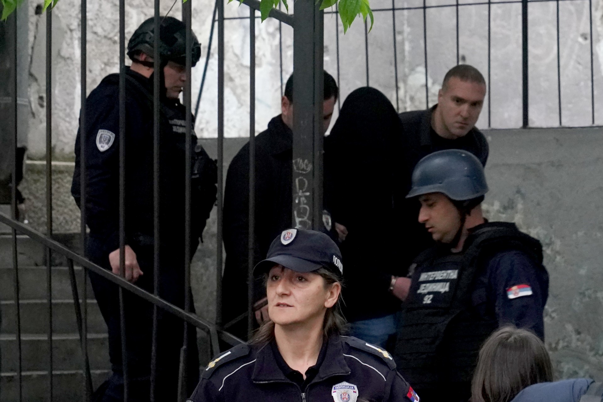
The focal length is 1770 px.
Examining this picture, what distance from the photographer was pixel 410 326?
6777mm

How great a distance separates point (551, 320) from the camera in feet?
36.0

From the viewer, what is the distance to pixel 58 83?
13875 millimetres

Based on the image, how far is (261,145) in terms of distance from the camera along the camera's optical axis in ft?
27.8

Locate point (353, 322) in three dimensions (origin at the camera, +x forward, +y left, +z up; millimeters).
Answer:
(8578, -250, -590)

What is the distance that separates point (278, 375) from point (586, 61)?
27.8 ft

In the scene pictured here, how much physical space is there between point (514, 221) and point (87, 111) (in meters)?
4.21

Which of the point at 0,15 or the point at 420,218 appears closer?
the point at 420,218

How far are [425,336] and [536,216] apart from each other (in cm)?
476

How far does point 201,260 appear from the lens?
11.6m

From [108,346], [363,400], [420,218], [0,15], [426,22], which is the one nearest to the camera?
[363,400]

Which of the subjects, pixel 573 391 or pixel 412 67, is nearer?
pixel 573 391

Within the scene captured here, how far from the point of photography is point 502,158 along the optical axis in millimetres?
11375

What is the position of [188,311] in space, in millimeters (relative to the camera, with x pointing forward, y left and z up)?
(7090, 451, -443)

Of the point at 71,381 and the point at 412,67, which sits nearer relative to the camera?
the point at 71,381

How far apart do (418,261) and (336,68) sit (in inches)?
264

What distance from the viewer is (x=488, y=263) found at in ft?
21.2

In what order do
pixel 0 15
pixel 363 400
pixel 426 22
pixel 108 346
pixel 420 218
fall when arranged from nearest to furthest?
pixel 363 400, pixel 420 218, pixel 108 346, pixel 0 15, pixel 426 22

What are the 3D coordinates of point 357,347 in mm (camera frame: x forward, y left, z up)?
(5227, -165, -432)

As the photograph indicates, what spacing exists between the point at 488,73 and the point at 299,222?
613 cm

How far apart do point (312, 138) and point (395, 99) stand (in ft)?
22.1

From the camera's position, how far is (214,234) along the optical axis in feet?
38.4

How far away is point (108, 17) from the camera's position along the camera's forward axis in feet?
45.7
